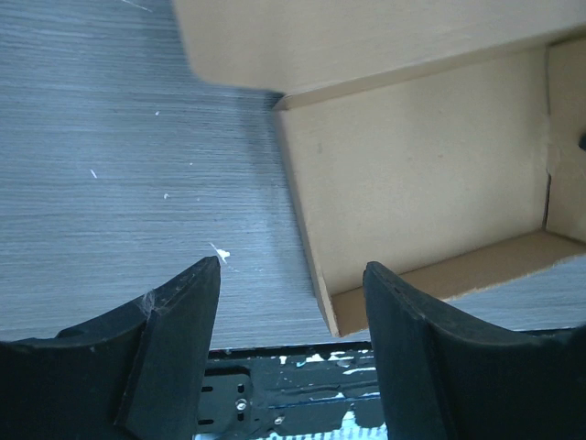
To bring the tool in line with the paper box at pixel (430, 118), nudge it right.
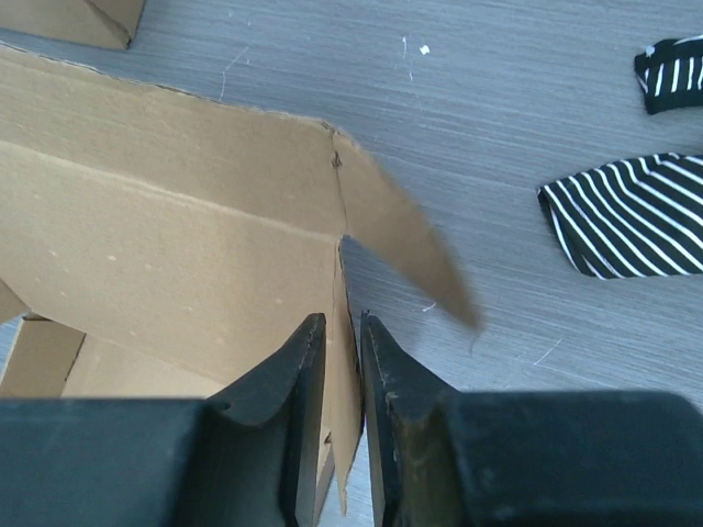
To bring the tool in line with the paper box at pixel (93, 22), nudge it left.
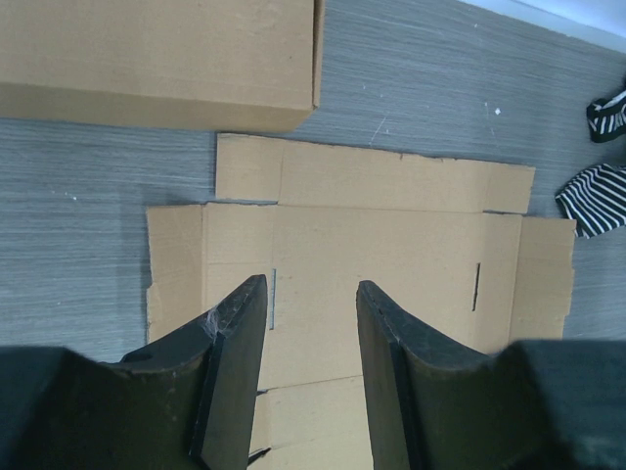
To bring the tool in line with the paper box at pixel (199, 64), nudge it left.
